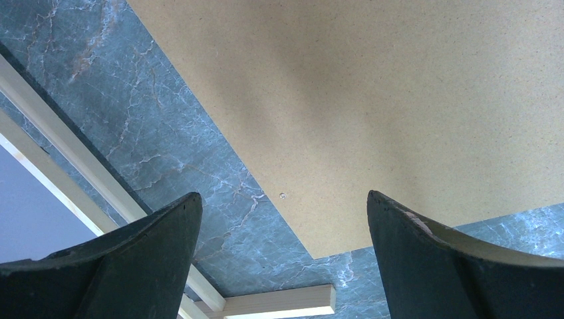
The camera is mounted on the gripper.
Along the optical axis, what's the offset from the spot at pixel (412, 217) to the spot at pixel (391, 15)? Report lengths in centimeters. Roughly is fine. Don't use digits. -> five centimetres
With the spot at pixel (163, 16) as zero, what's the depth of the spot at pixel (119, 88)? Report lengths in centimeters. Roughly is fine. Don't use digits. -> three centimetres
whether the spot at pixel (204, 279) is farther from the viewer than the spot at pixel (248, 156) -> yes
